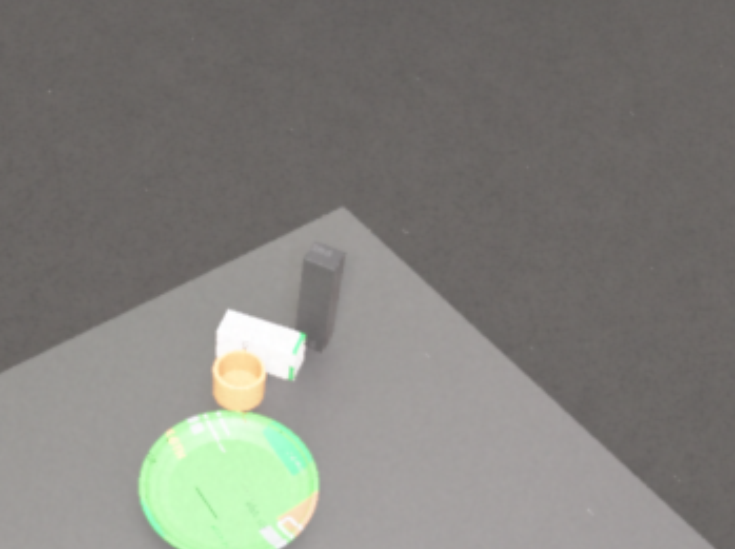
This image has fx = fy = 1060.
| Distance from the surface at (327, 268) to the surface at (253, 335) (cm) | 9 centimeters |
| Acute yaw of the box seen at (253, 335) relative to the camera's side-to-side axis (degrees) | 17 deg |
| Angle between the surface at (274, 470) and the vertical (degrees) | 88 deg |
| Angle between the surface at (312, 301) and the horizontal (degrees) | 90 deg |
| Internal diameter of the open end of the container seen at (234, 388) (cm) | 4 centimeters |
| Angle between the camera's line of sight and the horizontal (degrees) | 46 deg |
